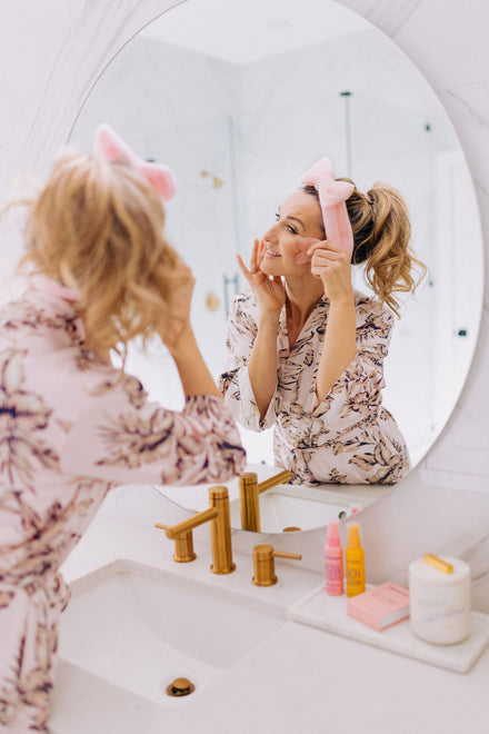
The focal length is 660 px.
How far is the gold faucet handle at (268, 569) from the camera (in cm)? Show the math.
Edges: (252, 557), (301, 557)
True size ≈ 8.3 cm
Size in pixels = 301 − 252 = 49 px
Distance = focal length × true size / size in pixels = 660 × 8.3 / 49 = 111.8 cm
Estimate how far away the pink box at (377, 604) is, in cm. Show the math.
Edges: (349, 616), (407, 590)
True size ≈ 9.5 cm
Size in pixels = √((407 − 349)² + (616 − 590)²) = 64 px
Distance = focal length × true size / size in pixels = 660 × 9.5 / 64 = 98.0 cm
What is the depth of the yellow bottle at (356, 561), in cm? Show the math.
Edges: (353, 524), (356, 595)
True size ≈ 11.1 cm
Size in pixels = √((356 − 353)² + (595 − 524)²) = 71 px
Distance = focal length × true size / size in pixels = 660 × 11.1 / 71 = 103.2 cm
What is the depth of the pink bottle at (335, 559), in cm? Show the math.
Edges: (332, 522), (335, 596)
True size ≈ 11.8 cm
Size in pixels = √((335 − 332)² + (596 − 522)²) = 74 px
Distance = focal length × true size / size in pixels = 660 × 11.8 / 74 = 105.2 cm
